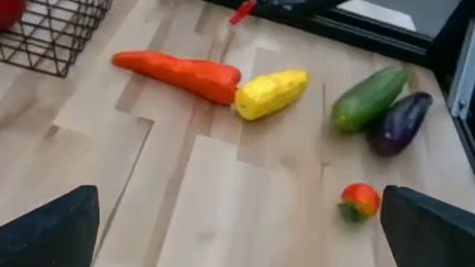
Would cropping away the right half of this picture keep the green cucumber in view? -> no
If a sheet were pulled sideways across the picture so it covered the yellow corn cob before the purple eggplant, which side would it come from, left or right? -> left
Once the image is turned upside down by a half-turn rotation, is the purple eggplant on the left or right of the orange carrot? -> left
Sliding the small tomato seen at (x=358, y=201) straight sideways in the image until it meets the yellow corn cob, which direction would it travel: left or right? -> left
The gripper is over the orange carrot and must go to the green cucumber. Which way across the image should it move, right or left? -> right
